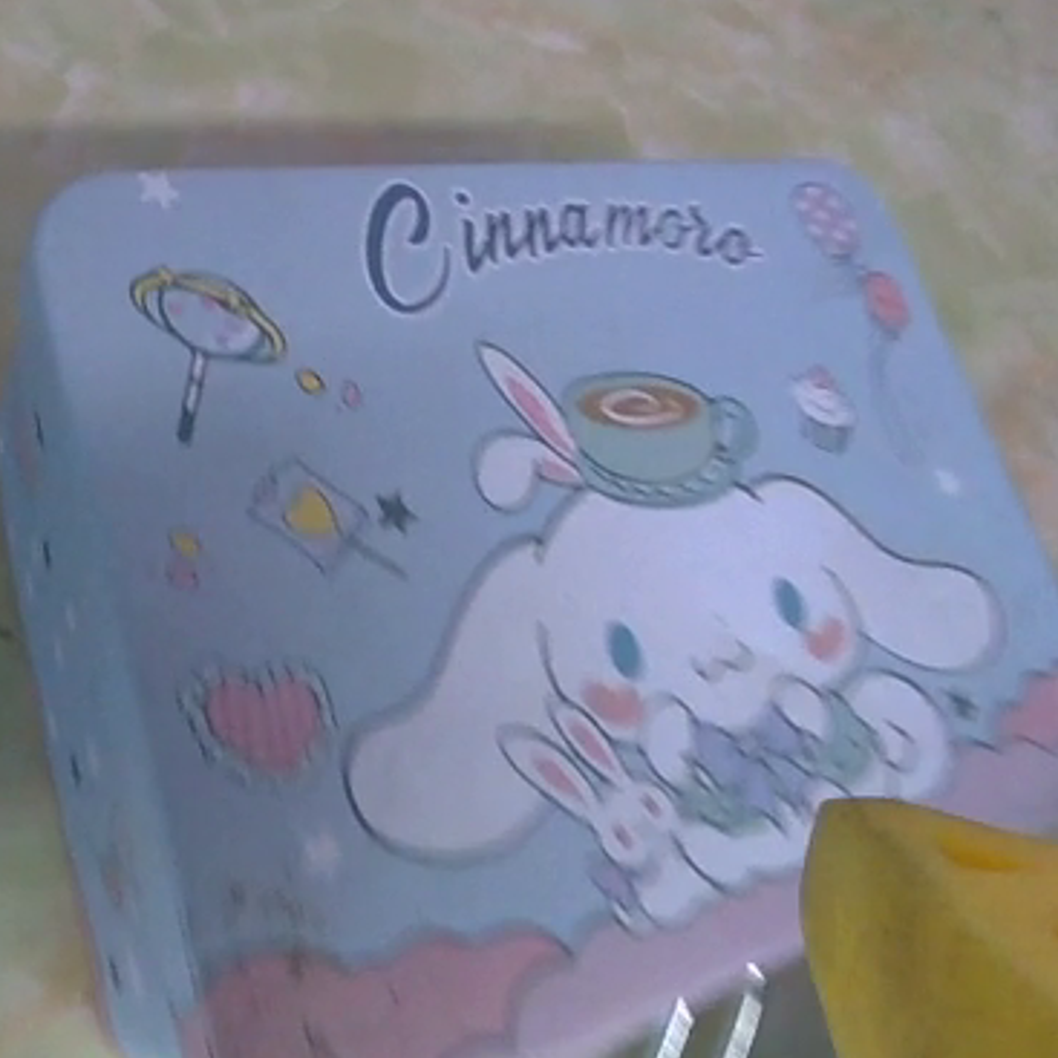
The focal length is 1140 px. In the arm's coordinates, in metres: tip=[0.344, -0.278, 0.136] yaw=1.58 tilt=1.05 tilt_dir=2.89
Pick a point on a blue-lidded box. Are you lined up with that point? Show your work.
Blue-lidded box: at (503, 531)
Going straight down, the gripper lands at: (220, 844)
Error right in the image ≈ 0.038 m
Error up in the image ≈ 0.046 m
Image right, in the arm's axes = (cos(yaw), sin(yaw)) = (cos(1.58), sin(1.58)) = (-0.009, 1.000)
Image up, in the arm's axes = (-sin(yaw), cos(yaw)) = (-1.000, -0.009)
Move = error right × image right + error up × image up = 0.038 × (-0.009, 1.000) + 0.046 × (-1.000, -0.009) = (-0.046, 0.038) m
New position = tip + move = (0.344, -0.278) + (-0.046, 0.038) = (0.298, -0.240) m
Length of the move = √((-0.046)² + 0.038²) = 0.060 m
Lined up (within 0.02 m)? 0.060 ≥ 0.02, so no
